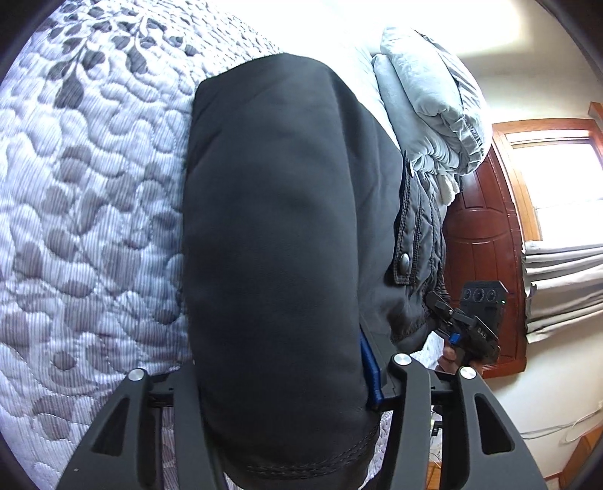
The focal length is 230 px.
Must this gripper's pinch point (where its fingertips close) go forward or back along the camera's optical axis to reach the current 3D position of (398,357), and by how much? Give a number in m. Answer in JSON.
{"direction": "back", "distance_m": 0.050}

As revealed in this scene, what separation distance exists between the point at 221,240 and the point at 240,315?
1.05 inches

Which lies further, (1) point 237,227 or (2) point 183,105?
(2) point 183,105

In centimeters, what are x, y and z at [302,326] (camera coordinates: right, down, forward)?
(0.0, 2.2, 7.0)

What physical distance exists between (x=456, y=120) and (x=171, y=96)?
92.6 centimetres

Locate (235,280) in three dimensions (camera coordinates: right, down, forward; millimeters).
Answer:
(-22, 8, 73)

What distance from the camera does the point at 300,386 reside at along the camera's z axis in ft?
0.212

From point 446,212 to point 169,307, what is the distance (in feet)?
4.835

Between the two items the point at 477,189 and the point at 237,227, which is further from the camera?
the point at 477,189

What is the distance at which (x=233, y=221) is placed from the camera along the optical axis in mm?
77

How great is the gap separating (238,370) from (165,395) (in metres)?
0.034

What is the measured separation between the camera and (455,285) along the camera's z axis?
1119 mm

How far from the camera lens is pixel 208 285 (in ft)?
0.249

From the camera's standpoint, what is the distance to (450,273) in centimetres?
114.7

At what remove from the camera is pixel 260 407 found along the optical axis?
61 millimetres

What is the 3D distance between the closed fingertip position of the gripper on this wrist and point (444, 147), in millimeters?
1023

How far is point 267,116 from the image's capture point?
87 mm

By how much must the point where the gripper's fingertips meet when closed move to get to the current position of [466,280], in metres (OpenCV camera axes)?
(0.945, 0.102, 0.953)

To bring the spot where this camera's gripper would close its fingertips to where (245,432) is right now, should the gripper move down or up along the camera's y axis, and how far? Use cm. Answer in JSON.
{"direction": "down", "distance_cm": 2.3}

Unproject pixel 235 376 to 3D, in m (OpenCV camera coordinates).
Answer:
(-0.021, 0.038, 0.065)

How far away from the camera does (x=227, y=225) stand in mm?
78

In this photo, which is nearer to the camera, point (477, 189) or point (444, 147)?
point (444, 147)

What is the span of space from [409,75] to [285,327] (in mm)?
1032

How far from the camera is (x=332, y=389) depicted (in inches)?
2.63

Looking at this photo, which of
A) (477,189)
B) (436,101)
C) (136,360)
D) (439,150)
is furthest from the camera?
(477,189)

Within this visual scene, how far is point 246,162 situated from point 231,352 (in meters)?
0.069

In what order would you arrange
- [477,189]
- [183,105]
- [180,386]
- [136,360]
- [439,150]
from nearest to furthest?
[180,386]
[136,360]
[183,105]
[439,150]
[477,189]
